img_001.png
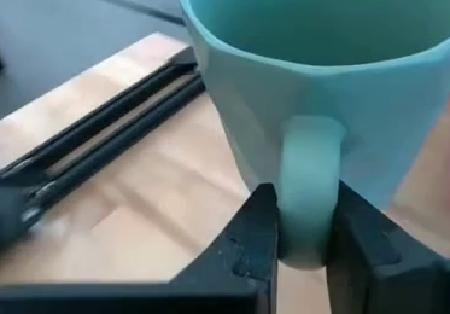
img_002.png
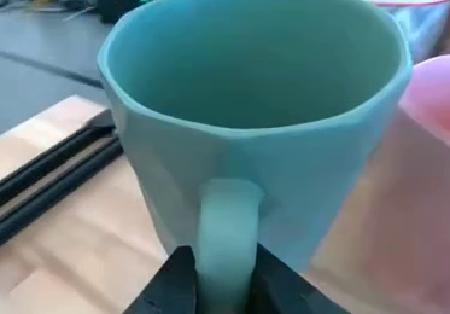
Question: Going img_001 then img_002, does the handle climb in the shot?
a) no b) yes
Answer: a) no

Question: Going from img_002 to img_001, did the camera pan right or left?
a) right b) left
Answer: b) left

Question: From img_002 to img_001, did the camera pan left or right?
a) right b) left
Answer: b) left

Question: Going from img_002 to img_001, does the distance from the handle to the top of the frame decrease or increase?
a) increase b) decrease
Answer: b) decrease

